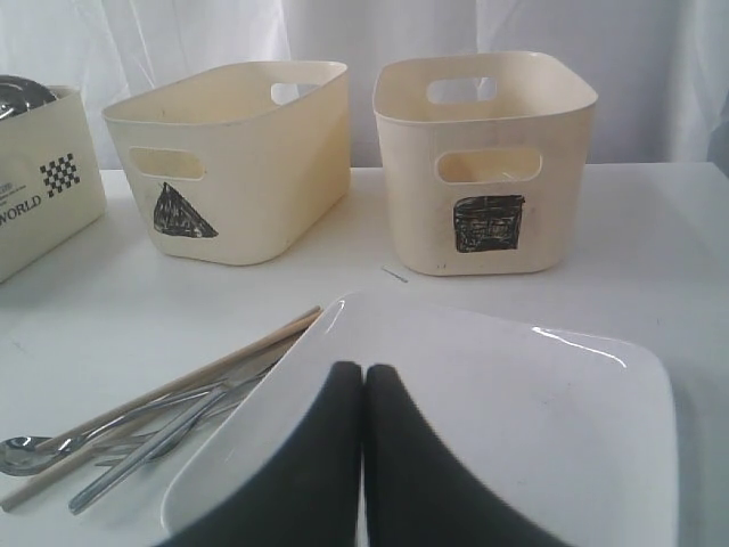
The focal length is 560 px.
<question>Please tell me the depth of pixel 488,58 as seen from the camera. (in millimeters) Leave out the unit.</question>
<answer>561</answer>
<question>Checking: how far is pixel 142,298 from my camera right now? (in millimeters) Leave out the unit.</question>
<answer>497</answer>
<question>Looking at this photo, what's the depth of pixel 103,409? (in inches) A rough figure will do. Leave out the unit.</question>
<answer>15</answer>
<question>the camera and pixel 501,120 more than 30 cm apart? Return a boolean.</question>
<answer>true</answer>
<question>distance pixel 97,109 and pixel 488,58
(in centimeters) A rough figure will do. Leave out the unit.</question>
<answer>51</answer>
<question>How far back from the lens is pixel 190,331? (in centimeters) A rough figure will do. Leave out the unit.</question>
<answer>44</answer>
